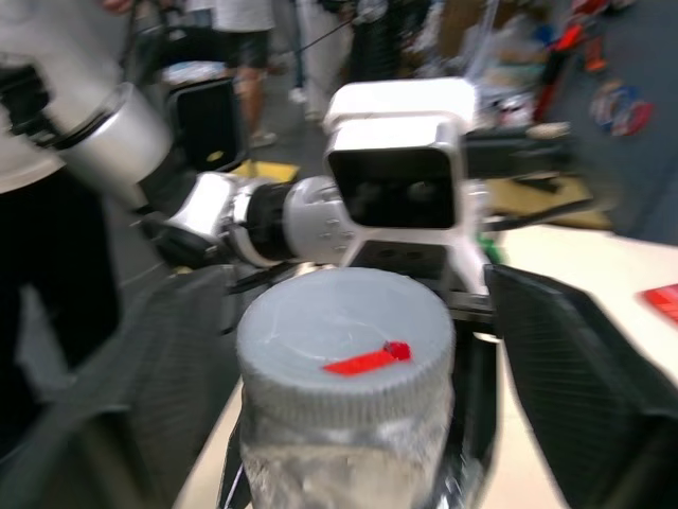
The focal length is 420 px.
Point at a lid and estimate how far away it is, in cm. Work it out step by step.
Pixel: (323, 318)
Endpoints: (237, 347), (452, 347)
Size in pixels = 452 - 237 = 215 px
Real size: about 4.3 cm
Depth = focal length * real size / size in pixels = 420 * 4.3 / 215 = 8.4 cm
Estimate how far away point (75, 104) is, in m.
0.23
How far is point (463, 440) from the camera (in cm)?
10.5
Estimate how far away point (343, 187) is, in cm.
14.6
